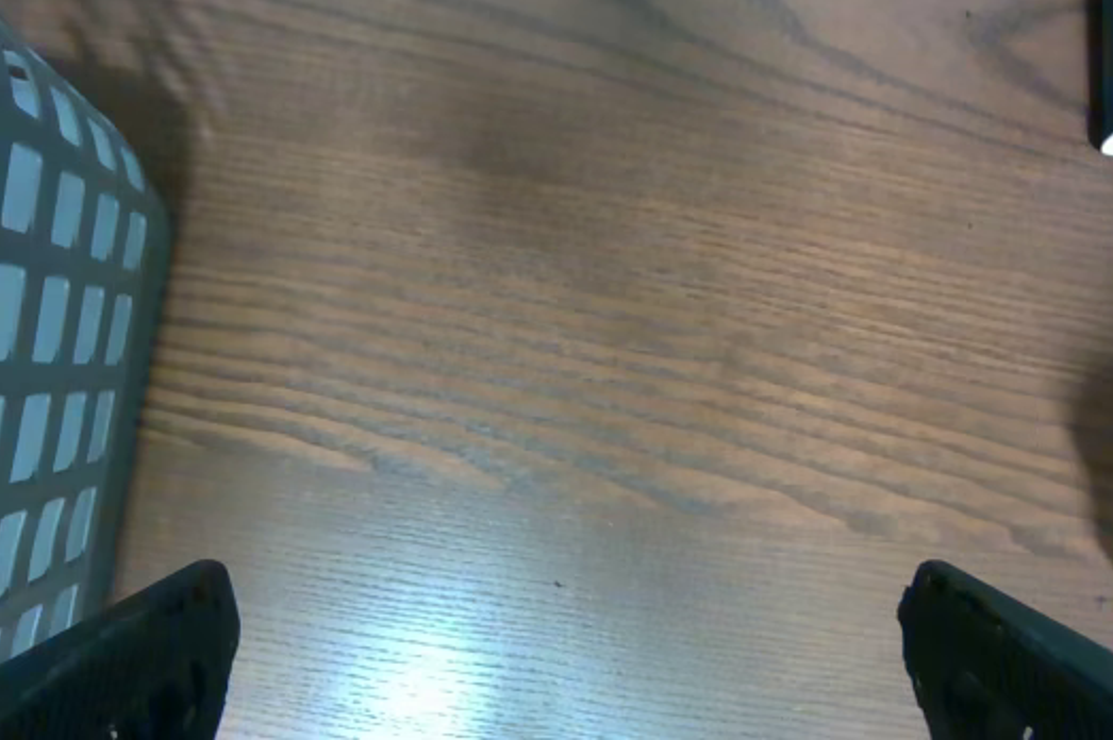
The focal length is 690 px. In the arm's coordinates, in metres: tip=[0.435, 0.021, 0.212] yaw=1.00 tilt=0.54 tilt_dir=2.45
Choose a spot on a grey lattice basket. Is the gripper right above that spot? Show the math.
Grey lattice basket: pixel (20, 217)
Where the gripper would land: (521, 472)
Error right in the picture ≈ -0.142 m
Error up in the picture ≈ 0.078 m
Picture right, in the arm's axes = (cos(yaw), sin(yaw)) = (cos(1.00), sin(1.00)) = (0.540, 0.841)
Picture up, in the arm's axes = (-sin(yaw), cos(yaw)) = (-0.841, 0.540)
Move = error right × picture right + error up × picture up = -0.142 × (0.540, 0.841) + 0.078 × (-0.841, 0.540) = (-0.142, -0.077) m
Target = tip + move = (0.435, 0.021) + (-0.142, -0.077) = (0.293, -0.056) m
Distance to move = √((-0.142)² + (-0.077)²) = 0.162 m
Lined up (within 0.02 m)? 0.162 ≥ 0.02, so no
